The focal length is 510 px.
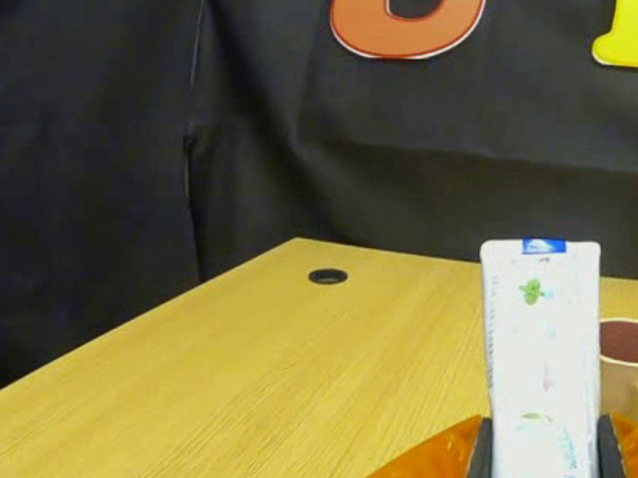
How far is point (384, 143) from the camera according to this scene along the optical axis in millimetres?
719

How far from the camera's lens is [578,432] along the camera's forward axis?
101 mm

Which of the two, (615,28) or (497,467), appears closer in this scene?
(497,467)

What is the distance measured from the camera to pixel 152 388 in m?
0.427

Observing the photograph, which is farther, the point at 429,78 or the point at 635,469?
the point at 429,78

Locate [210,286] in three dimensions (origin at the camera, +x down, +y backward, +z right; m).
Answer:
(0.070, -0.664, -0.151)

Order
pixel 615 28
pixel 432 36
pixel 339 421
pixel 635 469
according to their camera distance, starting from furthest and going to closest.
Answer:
pixel 432 36 > pixel 615 28 > pixel 339 421 > pixel 635 469

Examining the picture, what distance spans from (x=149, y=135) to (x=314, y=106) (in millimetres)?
276

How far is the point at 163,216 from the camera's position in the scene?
81.6 centimetres

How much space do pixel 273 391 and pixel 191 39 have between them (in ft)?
2.057

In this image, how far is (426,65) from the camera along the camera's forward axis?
666 mm

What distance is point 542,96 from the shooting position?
0.589m

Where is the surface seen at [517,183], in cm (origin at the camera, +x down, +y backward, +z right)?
(-8.6, -63.3, 26.9)

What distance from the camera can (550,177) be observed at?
0.607 m

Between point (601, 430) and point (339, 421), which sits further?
point (339, 421)

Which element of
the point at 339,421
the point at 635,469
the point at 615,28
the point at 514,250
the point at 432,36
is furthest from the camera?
the point at 432,36

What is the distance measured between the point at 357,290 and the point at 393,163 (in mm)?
227

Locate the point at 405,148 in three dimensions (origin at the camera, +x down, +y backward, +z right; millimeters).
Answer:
(-149, -704, 122)

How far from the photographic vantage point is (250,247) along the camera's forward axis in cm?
87.7

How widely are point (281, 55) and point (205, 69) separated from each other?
0.437ft

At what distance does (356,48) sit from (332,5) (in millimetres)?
100

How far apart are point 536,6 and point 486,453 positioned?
0.671 metres

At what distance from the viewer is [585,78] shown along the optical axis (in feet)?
1.815
